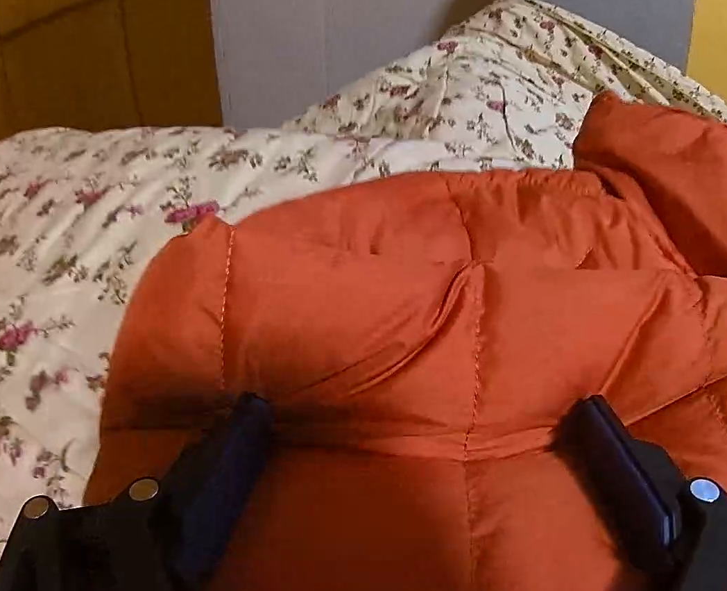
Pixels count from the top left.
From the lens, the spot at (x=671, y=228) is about 14.8 centimetres away.
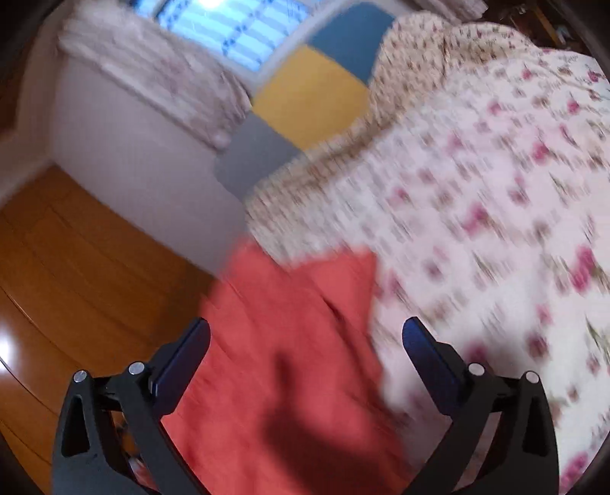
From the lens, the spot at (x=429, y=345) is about 8.0 centimetres away.
